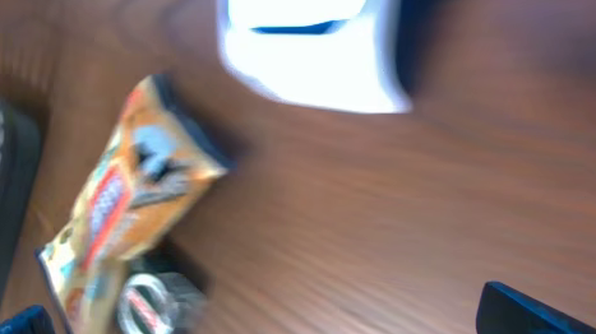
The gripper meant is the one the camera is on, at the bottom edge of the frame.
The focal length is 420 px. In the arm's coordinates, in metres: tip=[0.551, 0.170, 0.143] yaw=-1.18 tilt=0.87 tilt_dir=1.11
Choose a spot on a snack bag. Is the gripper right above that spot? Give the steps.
Snack bag: at (162, 163)
Going straight down, the gripper lands at: (432, 292)
Gap right in the picture ≈ -0.159 m
Gap up in the picture ≈ 0.079 m
Picture right, in the arm's axes = (cos(yaw), sin(yaw)) = (cos(-1.18), sin(-1.18)) = (0.381, -0.925)
Picture up, in the arm's axes = (-sin(yaw), cos(yaw)) = (0.925, 0.381)
Move = gap right × picture right + gap up × picture up = -0.159 × (0.381, -0.925) + 0.079 × (0.925, 0.381) = (0.012, 0.177) m
New position = tip + move = (0.551, 0.170) + (0.012, 0.177) = (0.563, 0.347) m
Length of the move = √(0.012² + 0.177²) = 0.177 m
Lined up (within 0.02 m)? 0.177 ≥ 0.02, so no
